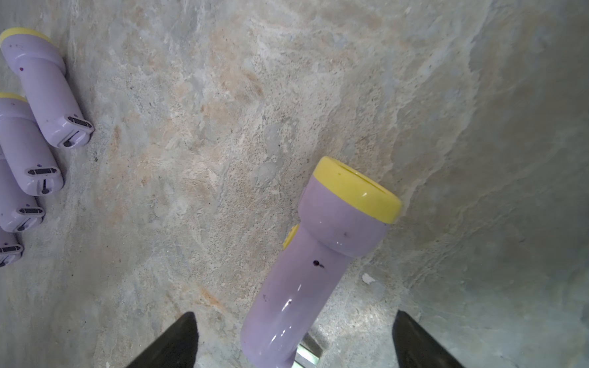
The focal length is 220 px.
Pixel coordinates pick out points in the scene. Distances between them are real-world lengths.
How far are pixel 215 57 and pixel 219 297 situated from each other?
184mm

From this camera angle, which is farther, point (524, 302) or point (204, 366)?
point (204, 366)

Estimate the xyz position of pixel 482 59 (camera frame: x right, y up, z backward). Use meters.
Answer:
(0.095, 0.058, -0.116)

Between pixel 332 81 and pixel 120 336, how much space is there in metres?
0.316

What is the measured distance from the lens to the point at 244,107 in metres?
0.173

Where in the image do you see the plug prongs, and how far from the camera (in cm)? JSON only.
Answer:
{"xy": [308, 356], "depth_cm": 14.8}

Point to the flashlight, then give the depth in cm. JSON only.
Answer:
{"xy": [314, 265], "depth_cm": 11.0}

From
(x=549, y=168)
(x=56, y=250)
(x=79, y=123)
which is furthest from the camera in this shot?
(x=56, y=250)

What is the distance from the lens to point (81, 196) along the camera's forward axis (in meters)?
0.263

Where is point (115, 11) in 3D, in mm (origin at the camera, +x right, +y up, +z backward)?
(-186, 167, -236)

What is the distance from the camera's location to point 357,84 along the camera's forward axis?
14.0 centimetres

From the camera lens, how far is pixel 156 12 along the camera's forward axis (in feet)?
0.695

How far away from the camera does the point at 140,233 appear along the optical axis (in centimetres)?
22.1

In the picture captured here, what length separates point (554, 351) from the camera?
0.103m

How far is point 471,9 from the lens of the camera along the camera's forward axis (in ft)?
0.389

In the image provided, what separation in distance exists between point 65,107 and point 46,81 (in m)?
0.036

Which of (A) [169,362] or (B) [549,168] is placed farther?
(B) [549,168]

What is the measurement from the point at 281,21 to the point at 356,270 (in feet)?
0.544

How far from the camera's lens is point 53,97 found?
0.763ft
